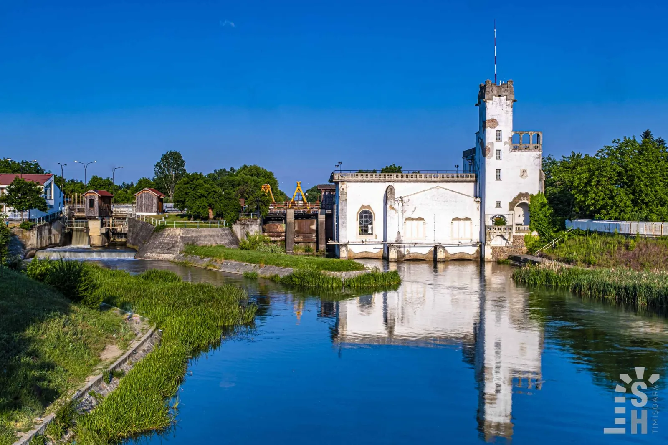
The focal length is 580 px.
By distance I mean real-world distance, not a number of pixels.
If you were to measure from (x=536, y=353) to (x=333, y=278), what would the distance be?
17643 mm

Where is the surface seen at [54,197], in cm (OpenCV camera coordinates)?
(-3670, -332, 7619)

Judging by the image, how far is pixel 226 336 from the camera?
76.7 ft

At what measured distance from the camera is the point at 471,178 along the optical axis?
179 ft

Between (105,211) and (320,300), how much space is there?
181ft

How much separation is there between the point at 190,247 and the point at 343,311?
2783 cm

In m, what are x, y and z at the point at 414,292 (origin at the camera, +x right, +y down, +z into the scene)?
(4.93, 4.29, 35.59)

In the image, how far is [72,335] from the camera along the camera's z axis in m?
17.3

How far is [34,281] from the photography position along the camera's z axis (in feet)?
74.4

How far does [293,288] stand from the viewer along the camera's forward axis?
36.7 meters

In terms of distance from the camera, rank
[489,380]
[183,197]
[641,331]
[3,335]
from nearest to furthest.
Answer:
1. [3,335]
2. [489,380]
3. [641,331]
4. [183,197]

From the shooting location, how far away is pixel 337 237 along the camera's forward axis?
5372cm

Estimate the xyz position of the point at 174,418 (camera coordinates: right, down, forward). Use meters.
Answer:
(-4.01, 4.95, 14.62)

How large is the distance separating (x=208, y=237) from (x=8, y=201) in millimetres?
22135

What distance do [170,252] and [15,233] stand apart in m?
14.0

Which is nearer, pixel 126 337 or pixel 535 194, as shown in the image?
pixel 126 337

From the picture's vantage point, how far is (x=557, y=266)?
39.7 m

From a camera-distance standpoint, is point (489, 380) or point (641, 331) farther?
point (641, 331)

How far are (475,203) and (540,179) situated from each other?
6032 millimetres

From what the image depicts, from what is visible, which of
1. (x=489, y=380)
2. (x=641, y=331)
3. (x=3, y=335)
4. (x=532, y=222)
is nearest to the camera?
(x=3, y=335)

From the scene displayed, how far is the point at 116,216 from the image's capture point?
74812 mm

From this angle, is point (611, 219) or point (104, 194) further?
point (104, 194)

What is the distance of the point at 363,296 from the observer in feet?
112
